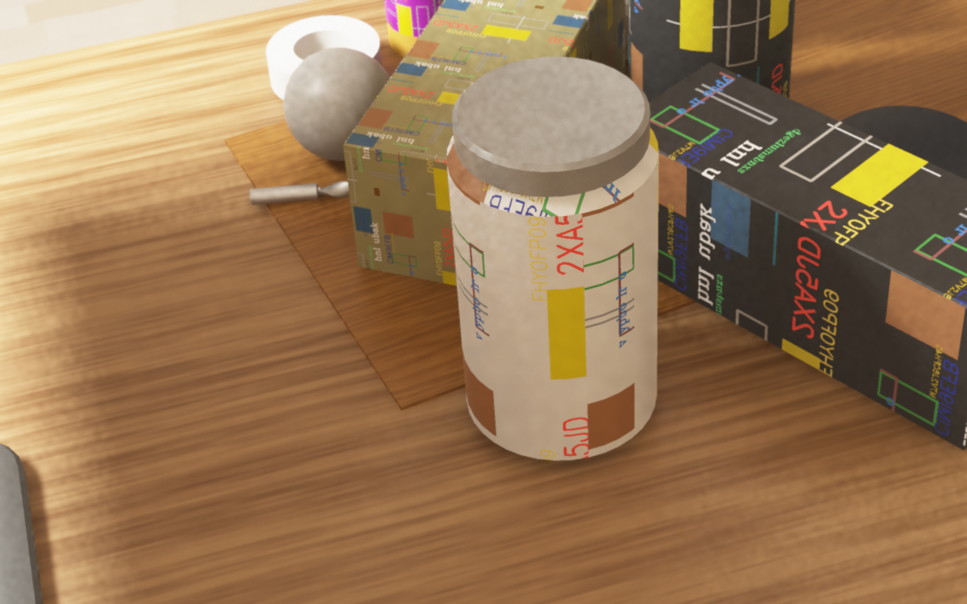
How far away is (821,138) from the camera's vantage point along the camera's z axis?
32.09 inches

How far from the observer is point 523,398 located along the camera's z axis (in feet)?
2.466

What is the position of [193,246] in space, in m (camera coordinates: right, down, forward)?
(-0.141, -0.027, 0.905)

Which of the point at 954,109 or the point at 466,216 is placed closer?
the point at 466,216

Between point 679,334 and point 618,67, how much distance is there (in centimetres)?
19.7

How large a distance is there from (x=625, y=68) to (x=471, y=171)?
0.321 m

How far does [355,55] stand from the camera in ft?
3.024

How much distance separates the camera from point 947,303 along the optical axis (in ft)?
2.405

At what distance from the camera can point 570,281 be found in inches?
27.88

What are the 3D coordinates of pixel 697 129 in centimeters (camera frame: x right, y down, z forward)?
(9.5, -7.6, 82.5)

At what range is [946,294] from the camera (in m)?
0.732

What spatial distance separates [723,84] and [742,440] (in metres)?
0.171

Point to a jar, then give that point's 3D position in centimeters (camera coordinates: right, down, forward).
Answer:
[556,255], at (2.7, -1.7, 69.9)

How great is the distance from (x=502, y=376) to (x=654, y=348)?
0.066 metres

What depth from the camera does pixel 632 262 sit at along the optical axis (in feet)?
2.353

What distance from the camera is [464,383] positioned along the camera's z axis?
818 mm

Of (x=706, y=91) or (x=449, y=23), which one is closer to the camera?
(x=706, y=91)

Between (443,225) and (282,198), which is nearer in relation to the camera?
(443,225)
